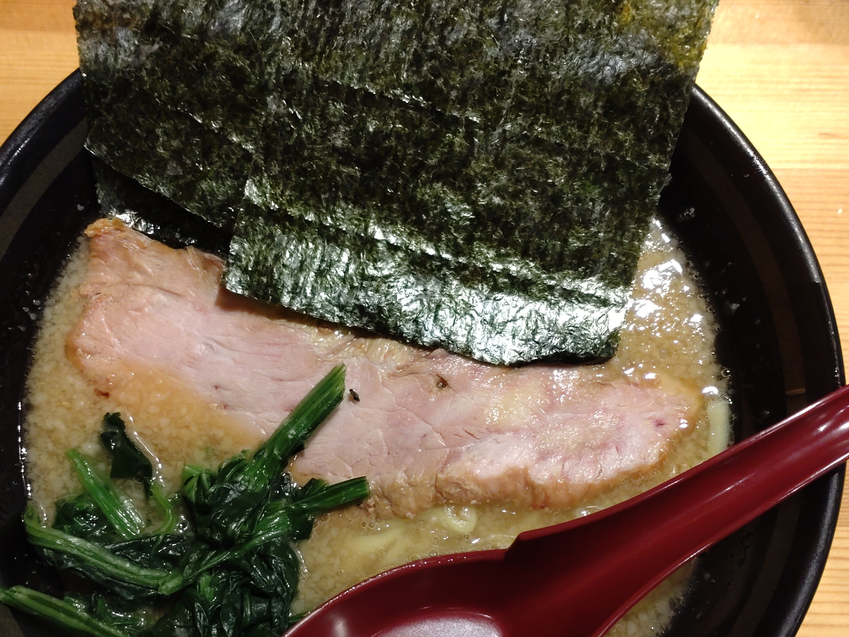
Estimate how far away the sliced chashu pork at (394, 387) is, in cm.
27.7
